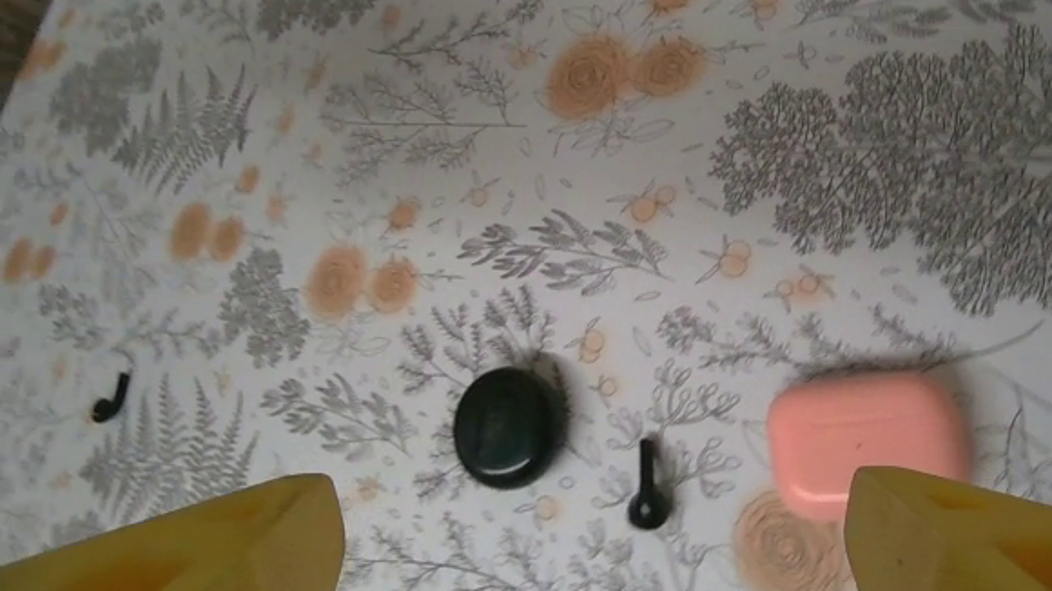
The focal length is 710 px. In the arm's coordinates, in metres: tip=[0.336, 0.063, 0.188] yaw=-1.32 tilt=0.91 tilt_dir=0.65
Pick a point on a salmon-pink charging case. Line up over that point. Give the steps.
Salmon-pink charging case: at (867, 419)
Going straight down, the gripper lands at: (810, 504)
Gap right in the picture ≈ 0.022 m
Gap up in the picture ≈ 0.024 m
Picture right, in the arm's axes = (cos(yaw), sin(yaw)) = (cos(-1.32), sin(-1.32)) = (0.248, -0.969)
Picture up, in the arm's axes = (-sin(yaw), cos(yaw)) = (0.969, 0.248)
Move = gap right × picture right + gap up × picture up = 0.022 × (0.248, -0.969) + 0.024 × (0.969, 0.248) = (0.029, -0.015) m
Target = tip + move = (0.336, 0.063) + (0.029, -0.015) = (0.365, 0.048) m
Length of the move = √(0.029² + (-0.015)²) = 0.033 m
Lined up before the move (within 0.02 m)? 0.033 ≥ 0.02, so no
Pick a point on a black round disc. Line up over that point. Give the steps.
Black round disc: at (505, 428)
Going straight down, the gripper lands at: (810, 504)
Gap right in the picture ≈ -0.114 m
Gap up in the picture ≈ 0.030 m
Picture right, in the arm's axes = (cos(yaw), sin(yaw)) = (cos(-1.32), sin(-1.32)) = (0.248, -0.969)
Picture up, in the arm's axes = (-sin(yaw), cos(yaw)) = (0.969, 0.248)
Move = gap right × picture right + gap up × picture up = -0.114 × (0.248, -0.969) + 0.030 × (0.969, 0.248) = (0.001, 0.118) m
Target = tip + move = (0.336, 0.063) + (0.001, 0.118) = (0.337, 0.181) m
Length of the move = √(0.001² + 0.118²) = 0.118 m
Lined up before the move (within 0.02 m)? 0.118 ≥ 0.02, so no
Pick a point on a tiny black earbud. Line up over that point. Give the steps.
Tiny black earbud: at (650, 504)
Going straight down, the gripper lands at: (810, 504)
Gap right in the picture ≈ -0.057 m
Gap up in the picture ≈ 0.001 m
Picture right, in the arm's axes = (cos(yaw), sin(yaw)) = (cos(-1.32), sin(-1.32)) = (0.248, -0.969)
Picture up, in the arm's axes = (-sin(yaw), cos(yaw)) = (0.969, 0.248)
Move = gap right × picture right + gap up × picture up = -0.057 × (0.248, -0.969) + 0.001 × (0.969, 0.248) = (-0.013, 0.055) m
Target = tip + move = (0.336, 0.063) + (-0.013, 0.055) = (0.323, 0.118) m
Length of the move = √((-0.013)² + 0.055²) = 0.057 m
Lined up before the move (within 0.02 m)? 0.057 ≥ 0.02, so no
